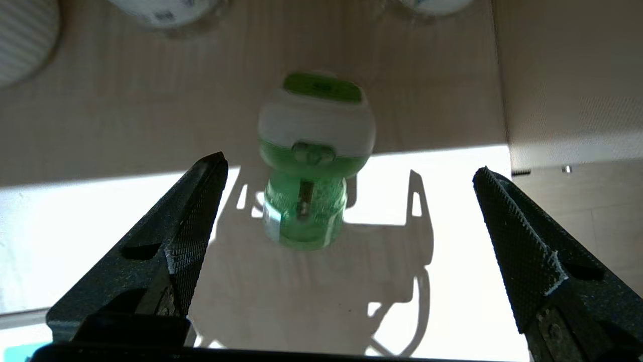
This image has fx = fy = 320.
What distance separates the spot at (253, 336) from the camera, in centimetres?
~21.9 centimetres

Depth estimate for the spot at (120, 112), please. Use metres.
~0.211 metres

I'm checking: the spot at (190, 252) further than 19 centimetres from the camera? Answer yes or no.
No

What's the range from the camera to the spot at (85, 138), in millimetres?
~212 millimetres

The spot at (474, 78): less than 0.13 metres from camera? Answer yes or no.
No

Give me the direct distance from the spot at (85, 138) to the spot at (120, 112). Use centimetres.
~2.9 centimetres

